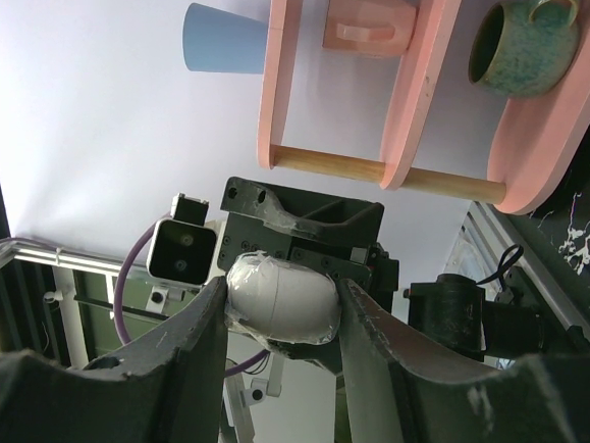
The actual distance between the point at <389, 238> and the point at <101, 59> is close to 0.59 m.
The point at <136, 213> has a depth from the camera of 0.80 m.
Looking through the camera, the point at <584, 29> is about 0.43 m away.
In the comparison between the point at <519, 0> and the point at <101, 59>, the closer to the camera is the point at <519, 0>.
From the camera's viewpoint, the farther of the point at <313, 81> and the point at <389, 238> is the point at <389, 238>.
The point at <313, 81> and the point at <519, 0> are 0.29 m apart.
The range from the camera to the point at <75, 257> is 0.84 m.
